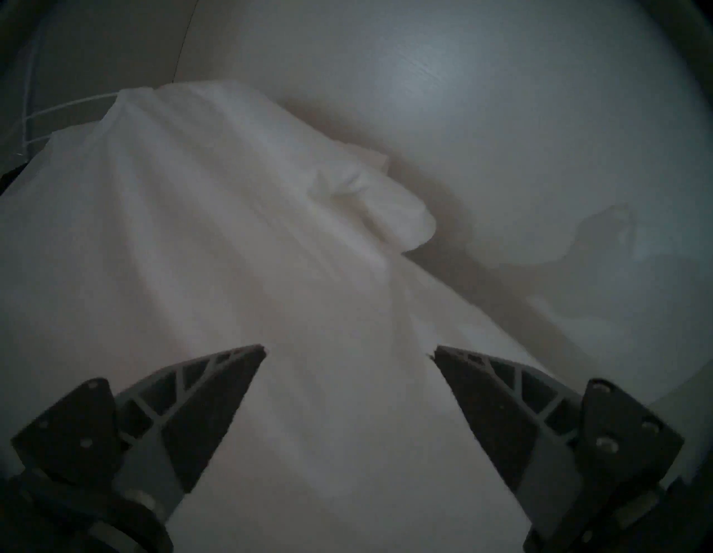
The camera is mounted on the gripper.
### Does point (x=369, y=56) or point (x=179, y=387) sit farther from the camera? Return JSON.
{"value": "point (x=369, y=56)"}

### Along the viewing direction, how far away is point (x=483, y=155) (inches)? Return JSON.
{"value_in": 11.7}

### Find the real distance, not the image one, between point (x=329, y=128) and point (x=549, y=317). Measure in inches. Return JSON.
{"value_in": 15.9}

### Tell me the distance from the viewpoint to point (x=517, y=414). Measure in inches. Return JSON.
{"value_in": 2.6}

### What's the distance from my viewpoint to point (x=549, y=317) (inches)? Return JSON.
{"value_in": 14.0}

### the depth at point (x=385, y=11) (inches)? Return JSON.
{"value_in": 10.2}

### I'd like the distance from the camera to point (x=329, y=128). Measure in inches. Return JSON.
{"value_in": 13.9}

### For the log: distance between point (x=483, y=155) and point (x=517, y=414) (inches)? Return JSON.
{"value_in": 12.2}

